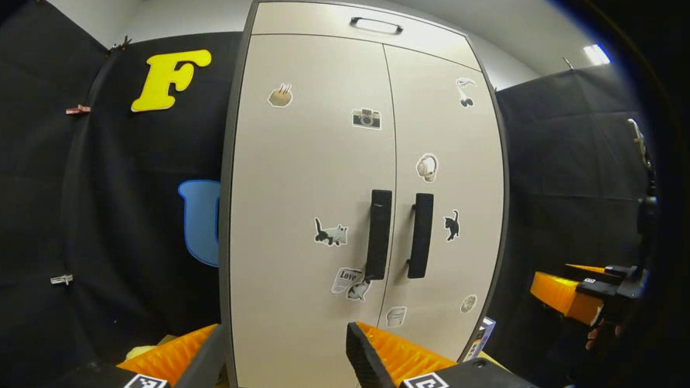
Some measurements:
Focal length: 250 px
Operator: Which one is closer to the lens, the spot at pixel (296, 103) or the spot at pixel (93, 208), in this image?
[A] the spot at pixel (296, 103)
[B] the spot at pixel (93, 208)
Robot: [A] the spot at pixel (296, 103)
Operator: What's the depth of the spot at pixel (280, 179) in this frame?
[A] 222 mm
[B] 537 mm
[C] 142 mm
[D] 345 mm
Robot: [D] 345 mm
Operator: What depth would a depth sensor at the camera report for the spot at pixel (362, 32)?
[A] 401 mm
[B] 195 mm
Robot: [A] 401 mm
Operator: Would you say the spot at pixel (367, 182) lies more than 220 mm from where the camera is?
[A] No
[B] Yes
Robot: [B] Yes
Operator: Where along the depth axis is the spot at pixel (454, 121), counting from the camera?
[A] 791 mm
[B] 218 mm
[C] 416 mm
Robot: [C] 416 mm
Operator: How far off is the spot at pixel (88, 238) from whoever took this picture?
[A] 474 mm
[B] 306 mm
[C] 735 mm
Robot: [A] 474 mm
